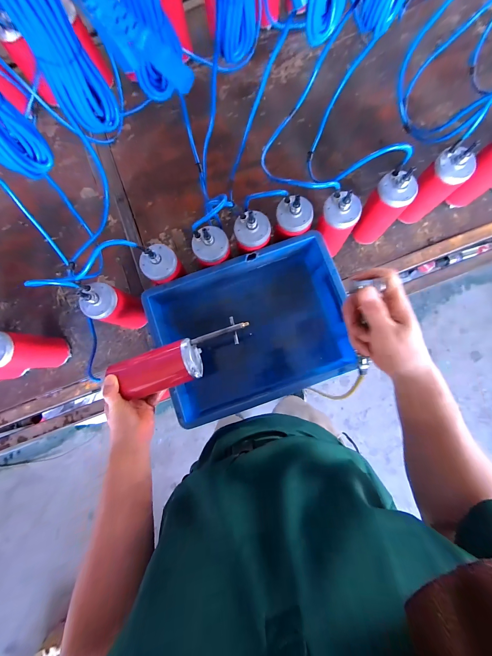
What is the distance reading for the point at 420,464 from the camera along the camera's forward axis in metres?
0.351

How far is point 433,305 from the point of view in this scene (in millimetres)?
1391

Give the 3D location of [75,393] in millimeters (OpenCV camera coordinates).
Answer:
(-436, 169, 647)

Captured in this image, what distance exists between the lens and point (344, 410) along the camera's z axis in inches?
52.76

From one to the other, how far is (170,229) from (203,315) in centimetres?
26.2

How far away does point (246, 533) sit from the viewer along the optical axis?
24.6 centimetres

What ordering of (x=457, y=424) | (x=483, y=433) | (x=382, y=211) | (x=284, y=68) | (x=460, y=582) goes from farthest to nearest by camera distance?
(x=483, y=433), (x=284, y=68), (x=382, y=211), (x=457, y=424), (x=460, y=582)

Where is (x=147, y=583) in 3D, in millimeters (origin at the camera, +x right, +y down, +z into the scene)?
(-95, 249, 246)

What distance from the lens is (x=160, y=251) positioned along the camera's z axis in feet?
1.663

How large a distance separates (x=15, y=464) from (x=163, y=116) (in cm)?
193.1

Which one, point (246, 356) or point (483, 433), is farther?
point (483, 433)

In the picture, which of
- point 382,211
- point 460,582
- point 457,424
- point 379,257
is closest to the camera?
point 460,582

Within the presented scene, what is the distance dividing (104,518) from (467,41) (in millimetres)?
1431

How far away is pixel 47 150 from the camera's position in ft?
1.261

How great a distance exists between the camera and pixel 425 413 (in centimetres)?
33.5

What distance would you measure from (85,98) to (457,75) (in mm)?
1061

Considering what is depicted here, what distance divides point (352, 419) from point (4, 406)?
55.09 inches

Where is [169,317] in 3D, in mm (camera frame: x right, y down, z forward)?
(-179, -25, 595)

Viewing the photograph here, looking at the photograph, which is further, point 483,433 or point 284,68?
point 483,433

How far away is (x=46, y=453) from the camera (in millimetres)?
1473

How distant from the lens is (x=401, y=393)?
34.8cm

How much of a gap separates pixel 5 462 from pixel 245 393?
5.451 ft

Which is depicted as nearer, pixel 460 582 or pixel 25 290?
pixel 460 582
